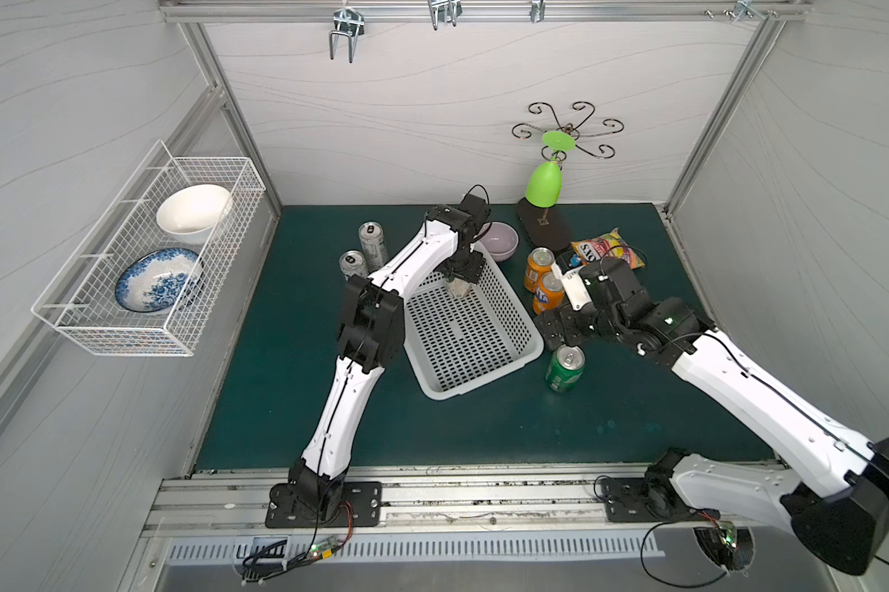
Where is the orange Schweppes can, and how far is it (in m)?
(547, 296), 0.938 m
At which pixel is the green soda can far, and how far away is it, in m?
(565, 367), 0.812 m
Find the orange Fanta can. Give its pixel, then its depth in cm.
(540, 260), 99.0 cm
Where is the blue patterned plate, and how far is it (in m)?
(153, 282), 0.659 m
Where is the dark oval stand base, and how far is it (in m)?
(543, 227), 1.186 m
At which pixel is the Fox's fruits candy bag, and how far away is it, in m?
(608, 245), 1.114 m
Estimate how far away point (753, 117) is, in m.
0.948
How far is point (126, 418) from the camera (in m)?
0.692
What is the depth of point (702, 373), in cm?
48.6
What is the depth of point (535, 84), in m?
0.988
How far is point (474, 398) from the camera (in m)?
0.788
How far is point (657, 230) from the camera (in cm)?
120.9
